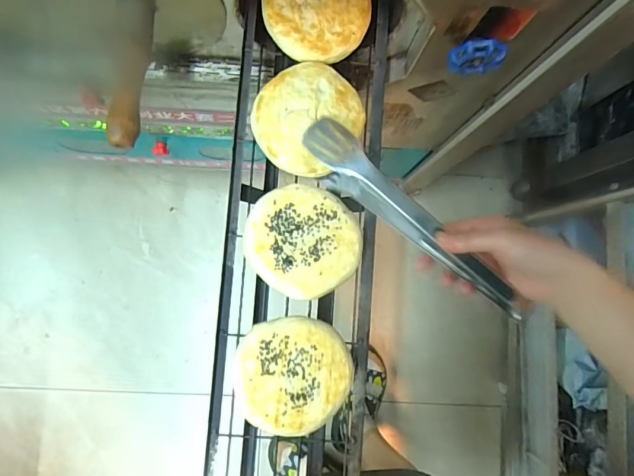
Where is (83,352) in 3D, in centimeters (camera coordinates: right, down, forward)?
(-58.3, 28.5, 107.4)

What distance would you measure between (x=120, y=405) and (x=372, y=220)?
93.0 centimetres

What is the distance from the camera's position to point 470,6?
397 millimetres

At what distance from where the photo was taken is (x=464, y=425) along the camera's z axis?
1.102 meters

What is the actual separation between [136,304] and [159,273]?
9.8 cm

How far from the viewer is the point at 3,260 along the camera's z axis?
108.4cm

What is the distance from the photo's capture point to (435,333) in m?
1.125

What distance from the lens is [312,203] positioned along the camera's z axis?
17.36 inches

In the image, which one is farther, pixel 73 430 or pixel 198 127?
pixel 73 430

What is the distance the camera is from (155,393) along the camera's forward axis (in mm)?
1105

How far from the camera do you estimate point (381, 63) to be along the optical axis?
0.495m

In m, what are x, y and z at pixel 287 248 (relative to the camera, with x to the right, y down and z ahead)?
(-0.030, 0.010, 0.438)

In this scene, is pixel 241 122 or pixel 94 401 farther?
pixel 94 401

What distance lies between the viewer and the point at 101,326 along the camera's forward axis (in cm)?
109.3

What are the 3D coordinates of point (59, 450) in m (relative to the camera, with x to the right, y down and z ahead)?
(-0.631, 0.519, 1.048)

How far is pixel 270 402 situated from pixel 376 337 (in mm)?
727

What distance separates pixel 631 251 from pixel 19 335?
1.296 meters

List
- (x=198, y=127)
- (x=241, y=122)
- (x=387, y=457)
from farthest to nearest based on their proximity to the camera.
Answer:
1. (x=387, y=457)
2. (x=198, y=127)
3. (x=241, y=122)

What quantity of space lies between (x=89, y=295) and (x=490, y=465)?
1.083 meters

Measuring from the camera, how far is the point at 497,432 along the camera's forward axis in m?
1.086

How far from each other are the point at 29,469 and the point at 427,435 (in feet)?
3.204

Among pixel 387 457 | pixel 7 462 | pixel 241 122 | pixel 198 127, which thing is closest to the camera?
pixel 241 122

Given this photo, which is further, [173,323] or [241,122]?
[173,323]
